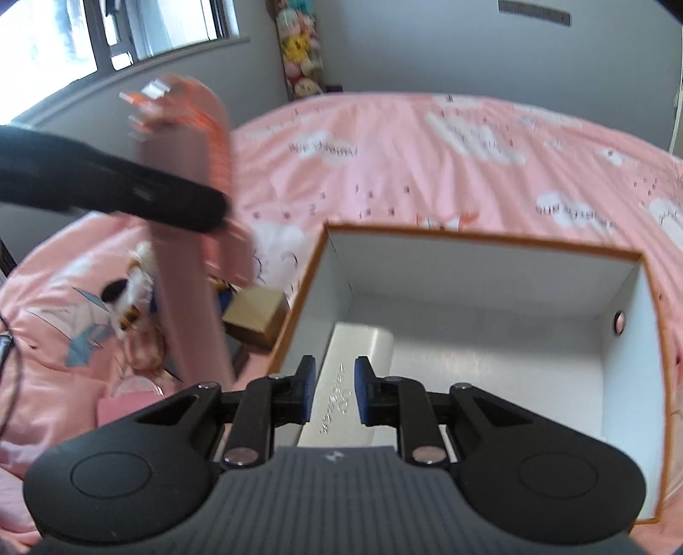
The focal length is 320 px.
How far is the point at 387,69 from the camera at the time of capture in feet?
5.509

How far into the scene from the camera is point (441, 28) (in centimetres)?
132.3

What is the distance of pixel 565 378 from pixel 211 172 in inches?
12.96

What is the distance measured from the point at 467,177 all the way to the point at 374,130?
272 millimetres

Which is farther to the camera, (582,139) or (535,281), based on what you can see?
(582,139)

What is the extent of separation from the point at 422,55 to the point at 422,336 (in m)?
1.926

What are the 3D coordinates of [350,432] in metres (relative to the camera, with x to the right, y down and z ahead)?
(0.011, 0.122, 0.252)

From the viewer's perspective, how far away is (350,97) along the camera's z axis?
1.067 meters

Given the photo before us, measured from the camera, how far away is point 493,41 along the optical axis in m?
1.239

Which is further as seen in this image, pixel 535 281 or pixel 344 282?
pixel 344 282

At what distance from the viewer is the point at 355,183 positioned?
1.853 ft

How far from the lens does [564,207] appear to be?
0.434 metres

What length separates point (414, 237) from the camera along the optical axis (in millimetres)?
258

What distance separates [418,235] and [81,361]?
41.0cm

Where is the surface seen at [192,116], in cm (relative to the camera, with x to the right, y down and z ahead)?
(-5.6, -6.7, 10.2)

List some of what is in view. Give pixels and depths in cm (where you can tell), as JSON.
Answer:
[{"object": "white glasses case", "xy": [363, 346]}, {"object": "small gold-brown box", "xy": [256, 314], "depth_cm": 35.0}]

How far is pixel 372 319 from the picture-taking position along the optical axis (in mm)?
337

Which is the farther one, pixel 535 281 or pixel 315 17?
pixel 315 17
